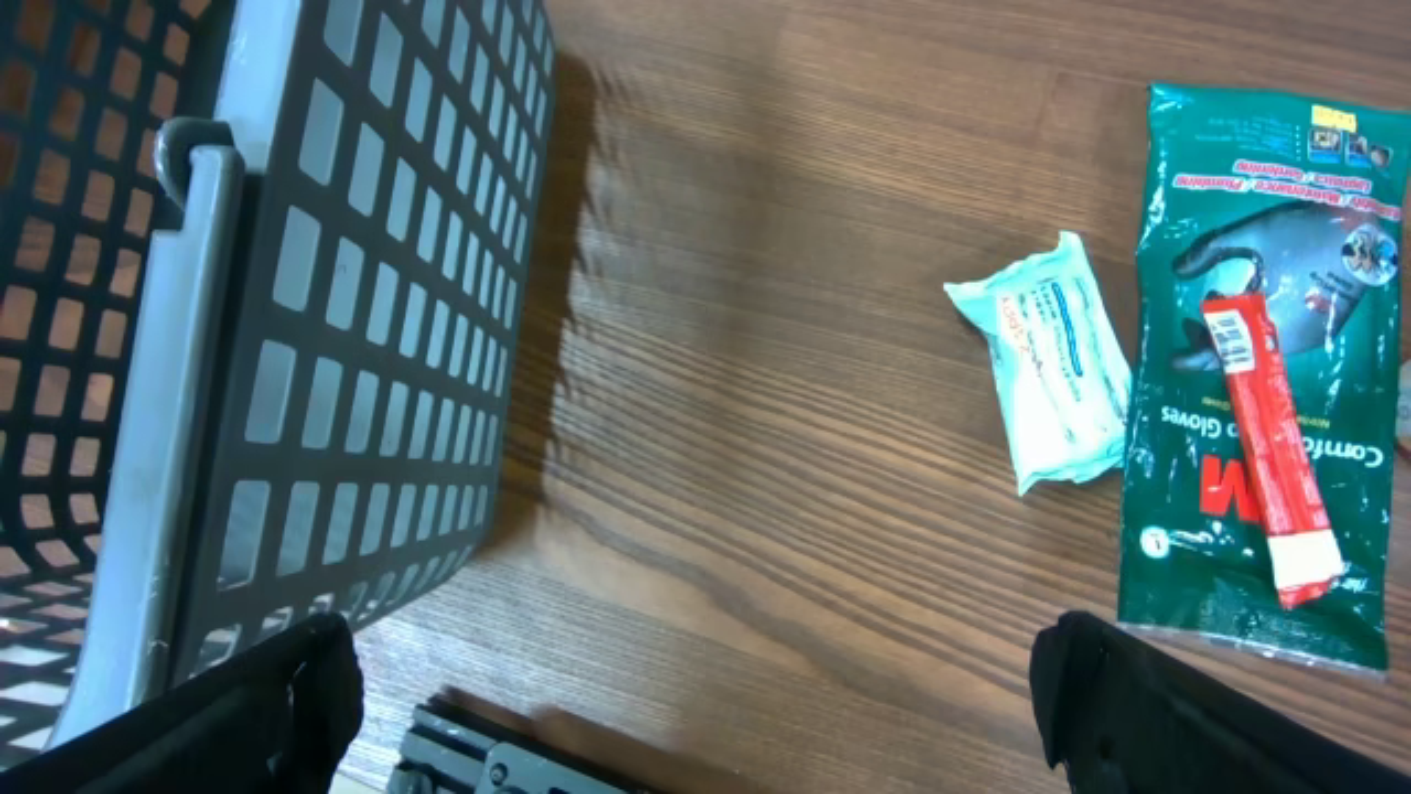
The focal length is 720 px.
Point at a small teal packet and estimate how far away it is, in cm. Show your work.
Location: (1037, 309)
Opposite edges: (1013, 262), (1091, 478)
Size in pixels = sqrt((1091 - 1013)^2 + (478 - 262)^2) = 230 px
Physical size ≈ 11.7 cm
Distance from the camera = focal length * physical size / size in pixels = 720 * 11.7 / 230 = 36.6 cm
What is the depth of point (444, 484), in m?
0.317
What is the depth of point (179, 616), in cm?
15.3
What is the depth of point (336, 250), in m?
0.204
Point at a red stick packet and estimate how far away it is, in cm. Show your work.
Location: (1306, 554)
Opposite edges: (1235, 297), (1315, 598)
Size in pixels = sqrt((1315 - 1235)^2 + (598 - 297)^2) = 311 px
Physical size ≈ 15.2 cm
Distance from the camera = focal length * physical size / size in pixels = 720 * 15.2 / 311 = 35.2 cm
